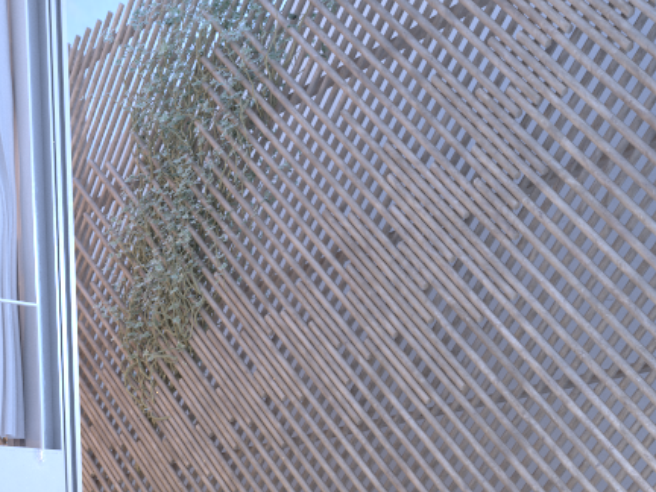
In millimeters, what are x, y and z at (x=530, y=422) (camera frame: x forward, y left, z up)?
(5371, -824, -653)

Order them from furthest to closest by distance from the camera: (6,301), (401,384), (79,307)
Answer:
1. (79,307)
2. (401,384)
3. (6,301)

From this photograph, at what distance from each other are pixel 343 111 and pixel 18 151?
189 cm

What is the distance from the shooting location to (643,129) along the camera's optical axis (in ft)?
22.3

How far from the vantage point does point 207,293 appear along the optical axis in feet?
23.3

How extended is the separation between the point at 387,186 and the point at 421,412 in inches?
39.2

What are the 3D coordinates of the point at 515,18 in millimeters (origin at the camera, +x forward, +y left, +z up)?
(5892, -707, 772)

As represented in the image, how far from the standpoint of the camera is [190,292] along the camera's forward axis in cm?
717

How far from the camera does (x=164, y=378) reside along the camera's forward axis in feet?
24.0

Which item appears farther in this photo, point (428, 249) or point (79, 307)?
point (79, 307)

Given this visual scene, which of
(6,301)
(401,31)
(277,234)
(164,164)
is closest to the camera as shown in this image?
(6,301)

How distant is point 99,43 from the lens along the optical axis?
829 cm

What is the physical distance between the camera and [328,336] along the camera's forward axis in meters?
6.35

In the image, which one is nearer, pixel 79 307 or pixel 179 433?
pixel 179 433

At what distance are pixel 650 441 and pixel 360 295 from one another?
1681 millimetres

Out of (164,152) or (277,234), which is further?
(164,152)

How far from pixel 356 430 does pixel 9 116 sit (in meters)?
2.02

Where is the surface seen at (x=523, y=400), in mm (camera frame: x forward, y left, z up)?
(7024, -1028, -741)

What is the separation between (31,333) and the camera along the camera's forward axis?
487 cm

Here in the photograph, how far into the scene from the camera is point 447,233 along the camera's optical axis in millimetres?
5952

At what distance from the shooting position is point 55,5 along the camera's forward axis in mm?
5207

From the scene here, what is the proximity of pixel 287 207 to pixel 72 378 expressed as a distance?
6.80 ft

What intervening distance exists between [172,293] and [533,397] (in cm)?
248
